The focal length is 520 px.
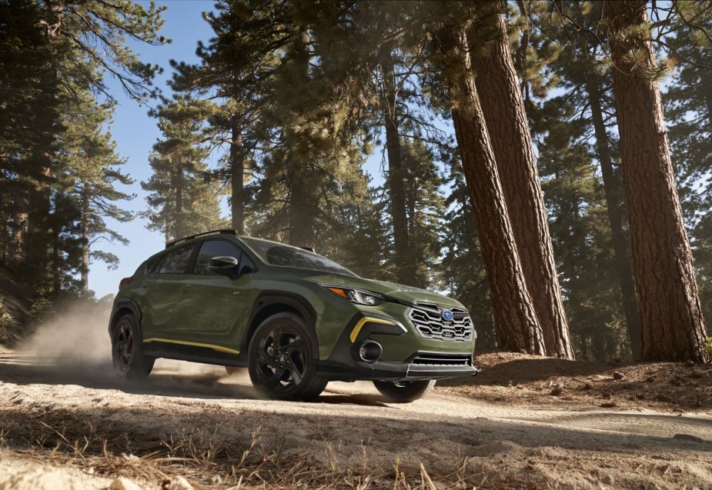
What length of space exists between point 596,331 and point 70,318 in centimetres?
2717

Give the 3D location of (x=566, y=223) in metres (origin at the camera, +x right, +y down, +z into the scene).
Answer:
(11.10, -1.14, 27.27)

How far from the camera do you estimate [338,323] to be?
4.86m

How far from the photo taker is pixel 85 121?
3975 cm

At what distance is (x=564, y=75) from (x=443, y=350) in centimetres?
2256

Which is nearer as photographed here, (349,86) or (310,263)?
(310,263)

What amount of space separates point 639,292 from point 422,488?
8.70m

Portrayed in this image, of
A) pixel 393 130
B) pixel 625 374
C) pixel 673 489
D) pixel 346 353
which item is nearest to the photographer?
pixel 673 489

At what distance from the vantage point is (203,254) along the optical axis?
664cm

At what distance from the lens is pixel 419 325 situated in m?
5.05

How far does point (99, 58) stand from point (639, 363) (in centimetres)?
2363

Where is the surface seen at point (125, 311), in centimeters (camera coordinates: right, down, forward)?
(-332, 97, 745)

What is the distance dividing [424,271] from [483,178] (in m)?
23.7

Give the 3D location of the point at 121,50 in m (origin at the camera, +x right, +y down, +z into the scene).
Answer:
(-10.76, -8.92, 23.66)

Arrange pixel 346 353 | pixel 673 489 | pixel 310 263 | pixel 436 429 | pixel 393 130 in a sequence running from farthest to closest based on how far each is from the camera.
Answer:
1. pixel 393 130
2. pixel 310 263
3. pixel 346 353
4. pixel 436 429
5. pixel 673 489

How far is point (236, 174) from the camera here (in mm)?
23578

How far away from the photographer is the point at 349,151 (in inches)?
444

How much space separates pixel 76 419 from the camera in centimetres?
349

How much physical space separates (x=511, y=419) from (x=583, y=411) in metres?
1.72

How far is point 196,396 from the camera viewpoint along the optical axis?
5332mm

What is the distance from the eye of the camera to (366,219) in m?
21.5

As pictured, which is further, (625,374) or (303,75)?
(303,75)

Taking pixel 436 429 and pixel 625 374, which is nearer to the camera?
pixel 436 429
